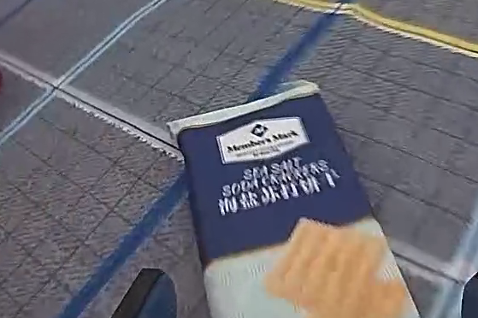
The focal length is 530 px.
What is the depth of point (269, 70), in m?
0.234
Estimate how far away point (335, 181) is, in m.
0.168
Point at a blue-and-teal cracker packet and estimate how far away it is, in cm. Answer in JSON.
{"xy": [311, 307], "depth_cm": 13.8}
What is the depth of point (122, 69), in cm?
24.7
